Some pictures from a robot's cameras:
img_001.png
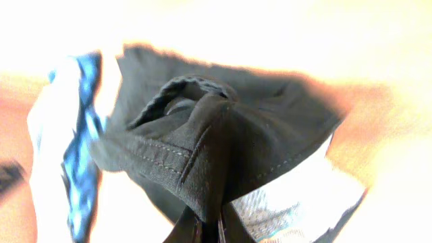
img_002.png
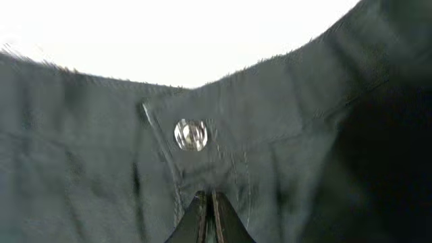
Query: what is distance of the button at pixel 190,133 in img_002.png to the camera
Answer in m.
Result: 0.116 m.
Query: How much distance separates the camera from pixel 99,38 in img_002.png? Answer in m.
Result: 0.115 m.
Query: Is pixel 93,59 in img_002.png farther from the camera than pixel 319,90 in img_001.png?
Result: No.
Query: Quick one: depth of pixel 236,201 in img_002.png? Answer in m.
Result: 0.121 m.
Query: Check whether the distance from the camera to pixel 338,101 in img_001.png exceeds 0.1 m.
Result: Yes.
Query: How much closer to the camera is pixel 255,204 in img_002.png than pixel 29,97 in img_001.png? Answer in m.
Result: 0.643 m.
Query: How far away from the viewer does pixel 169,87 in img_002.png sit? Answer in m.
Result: 0.117 m.
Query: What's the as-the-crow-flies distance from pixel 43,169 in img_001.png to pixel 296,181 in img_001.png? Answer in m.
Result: 0.662 m.
